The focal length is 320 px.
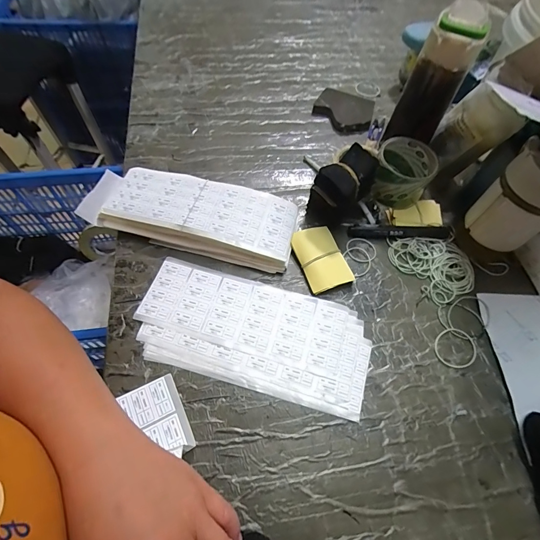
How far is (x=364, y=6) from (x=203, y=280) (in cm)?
82.7

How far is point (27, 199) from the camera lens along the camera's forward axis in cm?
77.2

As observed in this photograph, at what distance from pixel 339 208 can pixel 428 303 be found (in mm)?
175

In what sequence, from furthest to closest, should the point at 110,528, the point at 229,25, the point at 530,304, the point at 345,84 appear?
the point at 229,25, the point at 345,84, the point at 530,304, the point at 110,528

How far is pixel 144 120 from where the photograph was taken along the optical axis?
564 mm

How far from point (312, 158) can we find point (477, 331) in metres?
0.355

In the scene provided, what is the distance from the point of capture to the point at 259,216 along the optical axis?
444 mm

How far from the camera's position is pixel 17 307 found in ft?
0.975

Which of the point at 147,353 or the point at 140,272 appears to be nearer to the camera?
the point at 147,353

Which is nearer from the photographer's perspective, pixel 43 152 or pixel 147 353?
pixel 147 353

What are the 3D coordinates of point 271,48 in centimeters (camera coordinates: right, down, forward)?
(0.4, -47.7, 69.7)

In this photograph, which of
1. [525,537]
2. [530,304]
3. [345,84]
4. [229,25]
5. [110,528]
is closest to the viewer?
[110,528]

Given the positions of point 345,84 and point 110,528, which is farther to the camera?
point 345,84

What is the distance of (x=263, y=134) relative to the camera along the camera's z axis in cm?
57.6

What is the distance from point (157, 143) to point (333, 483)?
539 mm

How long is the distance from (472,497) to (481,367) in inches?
5.48

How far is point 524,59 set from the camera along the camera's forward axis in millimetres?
398

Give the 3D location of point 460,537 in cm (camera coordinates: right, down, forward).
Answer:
(18.5, 25.9, 31.5)

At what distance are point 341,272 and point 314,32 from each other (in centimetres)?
63.0

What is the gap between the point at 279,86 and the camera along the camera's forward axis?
0.635m

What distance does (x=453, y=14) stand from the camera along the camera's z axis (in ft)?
1.213

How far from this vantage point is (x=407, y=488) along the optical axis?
332mm

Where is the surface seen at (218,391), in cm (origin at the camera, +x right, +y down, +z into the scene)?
(-5.9, 13.7, 36.7)
